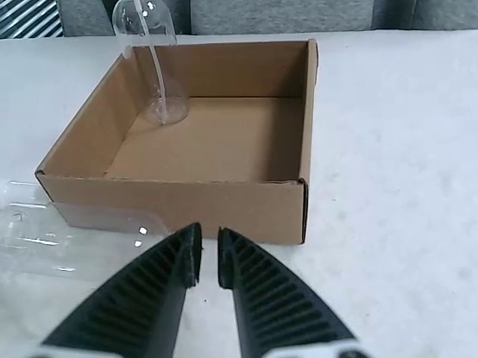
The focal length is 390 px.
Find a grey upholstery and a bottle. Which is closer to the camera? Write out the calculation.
Grey upholstery: pixel (206, 7), depth ≈ 48.3 cm
Bottle: pixel (141, 17), depth ≈ 29.8 cm
Compare the depths: 29.8 < 48.3
Closer to the camera: bottle
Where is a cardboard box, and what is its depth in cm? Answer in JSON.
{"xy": [229, 166], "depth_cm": 31.7}
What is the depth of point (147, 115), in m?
0.376
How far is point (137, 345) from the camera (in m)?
0.085
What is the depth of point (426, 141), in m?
0.321
